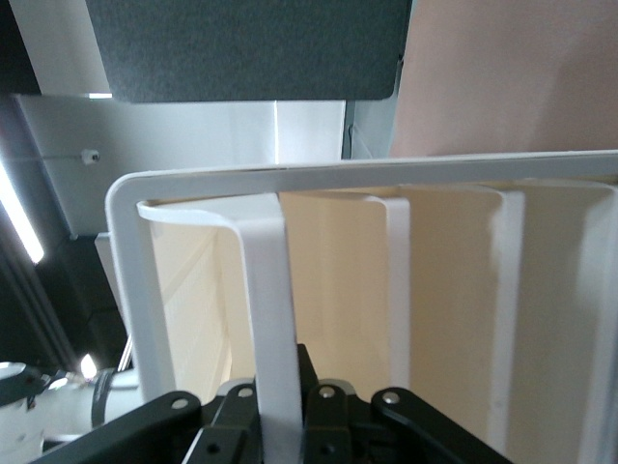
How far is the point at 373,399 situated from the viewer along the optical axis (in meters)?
0.112

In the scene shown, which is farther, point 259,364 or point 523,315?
point 523,315

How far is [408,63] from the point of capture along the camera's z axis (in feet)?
1.855

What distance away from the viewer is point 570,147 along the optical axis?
0.894 ft

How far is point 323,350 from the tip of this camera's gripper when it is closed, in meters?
0.128

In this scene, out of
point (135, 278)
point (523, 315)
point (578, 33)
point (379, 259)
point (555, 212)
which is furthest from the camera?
point (578, 33)

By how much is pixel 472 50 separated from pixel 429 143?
136 millimetres

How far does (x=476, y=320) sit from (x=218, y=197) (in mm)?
168

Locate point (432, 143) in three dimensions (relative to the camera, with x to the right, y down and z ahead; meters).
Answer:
(0.160, -0.124, 0.499)

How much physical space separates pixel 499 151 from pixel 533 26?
0.104m

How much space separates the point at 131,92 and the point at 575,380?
108.87 inches

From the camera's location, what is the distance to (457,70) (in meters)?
0.426

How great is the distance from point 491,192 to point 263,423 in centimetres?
16.3

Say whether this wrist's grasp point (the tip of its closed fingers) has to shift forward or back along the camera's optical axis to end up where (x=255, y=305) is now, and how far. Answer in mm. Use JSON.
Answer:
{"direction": "back", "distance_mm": 56}

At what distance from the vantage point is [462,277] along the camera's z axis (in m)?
0.222

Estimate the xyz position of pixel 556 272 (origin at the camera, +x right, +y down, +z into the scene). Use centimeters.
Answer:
(15.6, 2.3, 23.6)

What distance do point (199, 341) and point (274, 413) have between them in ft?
0.458

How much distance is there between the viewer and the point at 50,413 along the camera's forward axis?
1.298ft

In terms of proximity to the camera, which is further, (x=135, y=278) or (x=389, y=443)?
(x=135, y=278)

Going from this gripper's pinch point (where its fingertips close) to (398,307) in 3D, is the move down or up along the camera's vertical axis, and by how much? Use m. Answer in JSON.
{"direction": "up", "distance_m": 0.027}

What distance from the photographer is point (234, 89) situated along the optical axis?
2.538m

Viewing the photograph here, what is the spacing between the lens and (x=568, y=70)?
0.890 feet

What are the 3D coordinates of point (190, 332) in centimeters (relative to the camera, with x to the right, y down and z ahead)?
(-7.3, 5.7, 22.4)

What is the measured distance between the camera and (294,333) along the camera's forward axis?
11.3cm

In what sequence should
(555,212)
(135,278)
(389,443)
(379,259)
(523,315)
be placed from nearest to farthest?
1. (389,443)
2. (135,278)
3. (379,259)
4. (555,212)
5. (523,315)

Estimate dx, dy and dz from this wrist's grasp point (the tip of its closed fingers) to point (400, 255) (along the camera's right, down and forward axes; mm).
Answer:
(53, -53, 18)

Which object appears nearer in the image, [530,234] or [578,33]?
[530,234]
